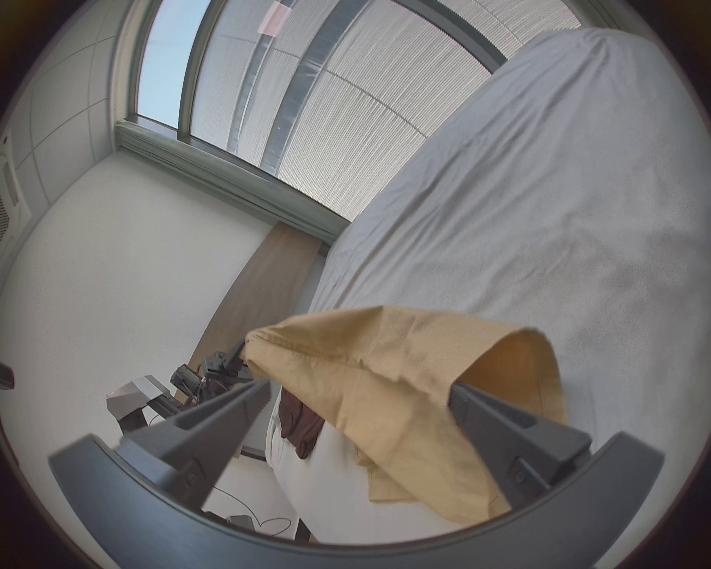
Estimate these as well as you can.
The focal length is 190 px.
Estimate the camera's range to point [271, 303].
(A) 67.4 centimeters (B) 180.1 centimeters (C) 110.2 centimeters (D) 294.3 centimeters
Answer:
(C)
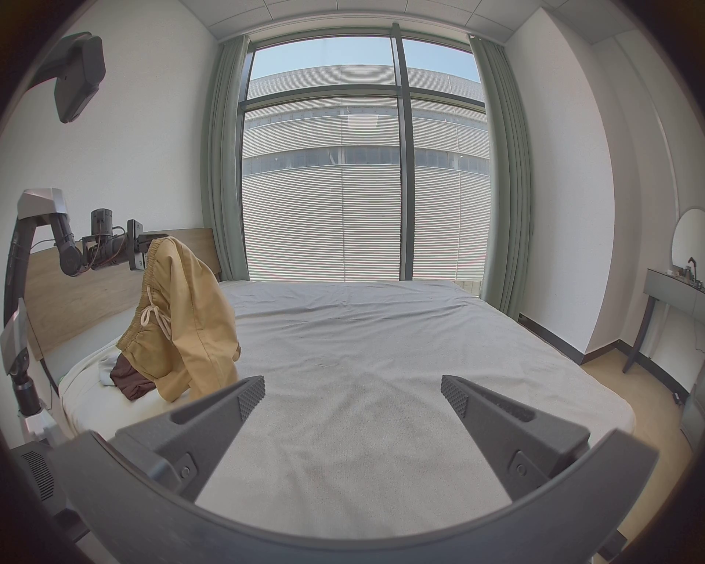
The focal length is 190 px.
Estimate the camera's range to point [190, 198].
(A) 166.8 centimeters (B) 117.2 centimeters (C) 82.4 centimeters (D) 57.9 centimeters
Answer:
(B)
